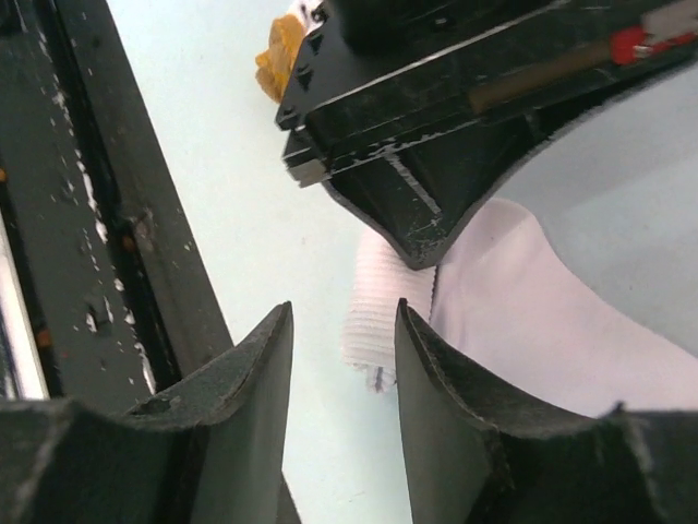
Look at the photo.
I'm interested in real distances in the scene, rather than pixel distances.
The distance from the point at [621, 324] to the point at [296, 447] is 15.7 centimetres.
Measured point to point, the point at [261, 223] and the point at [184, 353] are 7.6 centimetres apart.
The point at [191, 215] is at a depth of 23.6 centimetres.
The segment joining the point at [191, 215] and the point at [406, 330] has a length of 15.5 centimetres.
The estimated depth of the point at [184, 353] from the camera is 23.7 centimetres.
